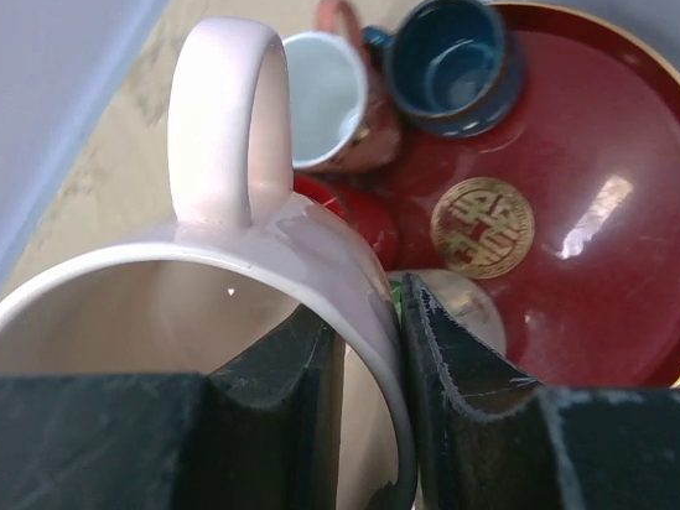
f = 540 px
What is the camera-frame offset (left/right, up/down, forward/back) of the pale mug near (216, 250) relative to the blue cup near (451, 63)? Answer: 81 mm left, 117 mm down, 285 mm back
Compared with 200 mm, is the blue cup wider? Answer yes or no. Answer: No
